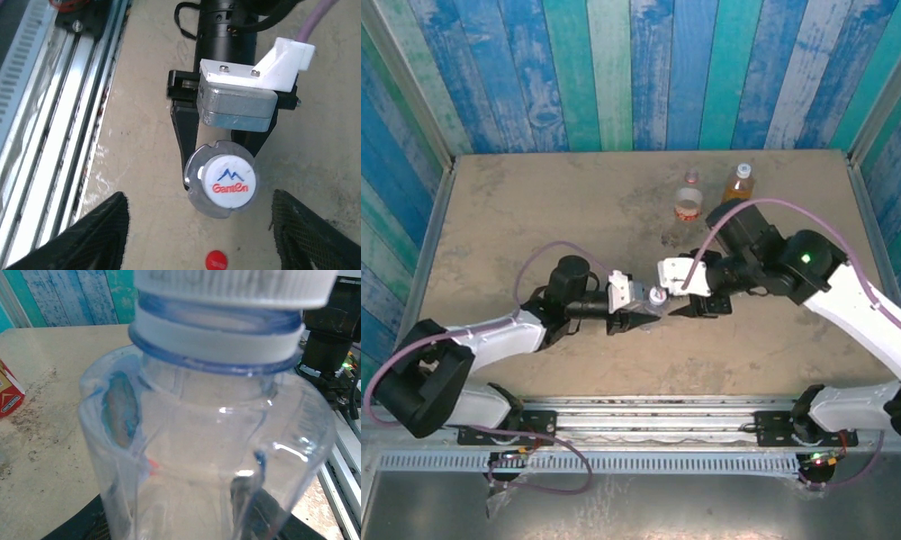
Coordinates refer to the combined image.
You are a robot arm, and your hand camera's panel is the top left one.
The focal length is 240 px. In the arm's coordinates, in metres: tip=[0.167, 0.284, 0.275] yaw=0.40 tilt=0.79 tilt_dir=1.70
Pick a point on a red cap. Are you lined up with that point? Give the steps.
Red cap: pixel (215, 260)
Going straight down, the gripper lands at: (151, 192)
Gap right in the image ≈ 0.091 m
Gap up in the image ≈ -0.092 m
Image right, in the arm's axes = (cos(yaw), sin(yaw)) = (cos(0.40), sin(0.40)) = (0.921, 0.389)
Image up, in the arm's axes = (-sin(yaw), cos(yaw)) = (-0.389, 0.921)
Move = gap right · image right + gap up · image up = 0.091 · (0.921, 0.389) + (-0.092) · (-0.389, 0.921) = (0.120, -0.049) m
Goal = tip + move = (0.167, 0.284) + (0.120, -0.049) = (0.287, 0.235) m
Distance to move = √(0.120² + (-0.049)²) = 0.130 m
Lined up (within 0.02 m)? 0.130 ≥ 0.02, so no
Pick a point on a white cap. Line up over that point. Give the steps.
White cap: pixel (228, 181)
Going straight down, the gripper lands at: (151, 192)
Gap right in the image ≈ 0.028 m
Gap up in the image ≈ 0.010 m
Image right, in the arm's axes = (cos(yaw), sin(yaw)) = (cos(0.40), sin(0.40)) = (0.921, 0.389)
Image up, in the arm's axes = (-sin(yaw), cos(yaw)) = (-0.389, 0.921)
Move = gap right · image right + gap up · image up = 0.028 · (0.921, 0.389) + 0.010 · (-0.389, 0.921) = (0.022, 0.020) m
Goal = tip + move = (0.167, 0.284) + (0.022, 0.020) = (0.189, 0.304) m
Distance to move = √(0.022² + 0.020²) = 0.030 m
Already lined up (within 0.02 m)? 0.030 ≥ 0.02, so no
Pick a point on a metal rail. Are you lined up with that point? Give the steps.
Metal rail: pixel (55, 98)
Going straight down, the gripper lands at: (151, 192)
Gap right in the image ≈ -0.147 m
Gap up in the image ≈ 0.135 m
Image right, in the arm's axes = (cos(yaw), sin(yaw)) = (cos(0.40), sin(0.40)) = (0.921, 0.389)
Image up, in the arm's axes = (-sin(yaw), cos(yaw)) = (-0.389, 0.921)
Move = gap right · image right + gap up · image up = -0.147 · (0.921, 0.389) + 0.135 · (-0.389, 0.921) = (-0.188, 0.067) m
Goal = tip + move = (0.167, 0.284) + (-0.188, 0.067) = (-0.021, 0.351) m
Distance to move = √((-0.188)² + 0.067²) = 0.200 m
Lined up (within 0.02 m)? 0.200 ≥ 0.02, so no
